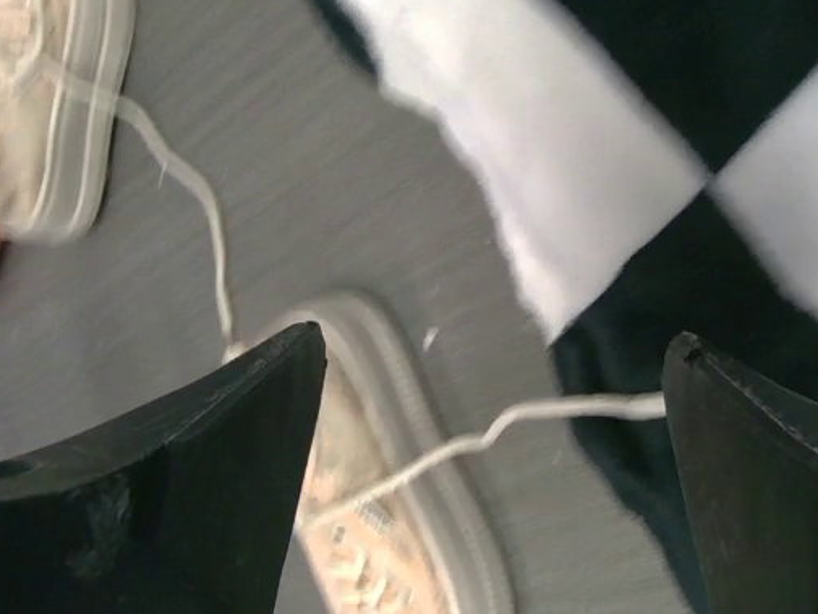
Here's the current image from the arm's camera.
Tell me the sideways distance I'd have to cover to line up with the shoe at <20, 177>.
[A] right: 31 centimeters [B] left: 31 centimeters
=> B
Need depth of the shoe at <20, 177> from the camera.
[A] 26 centimeters [B] 9 centimeters [C] 45 centimeters [D] 15 centimeters
=> C
